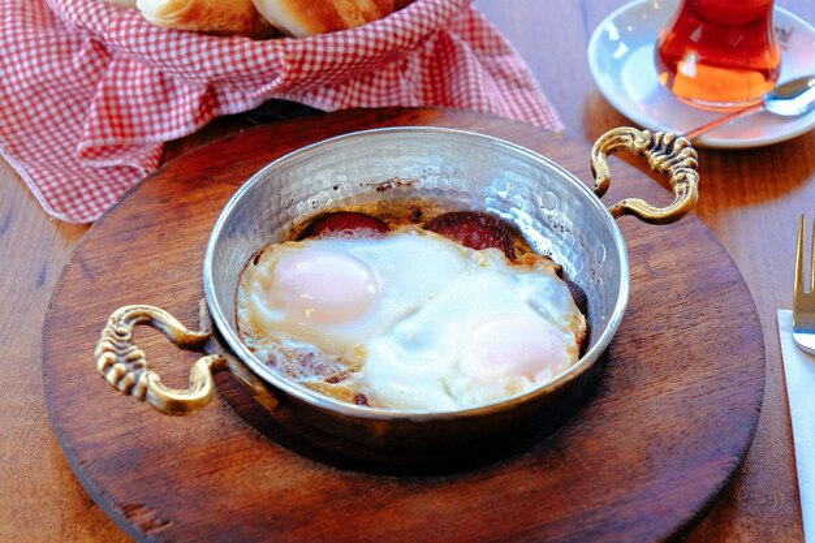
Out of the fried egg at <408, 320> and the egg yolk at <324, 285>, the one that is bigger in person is the fried egg.
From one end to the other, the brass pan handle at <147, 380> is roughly 2.4 inches.
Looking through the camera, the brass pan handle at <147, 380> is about 17.0 inches away.
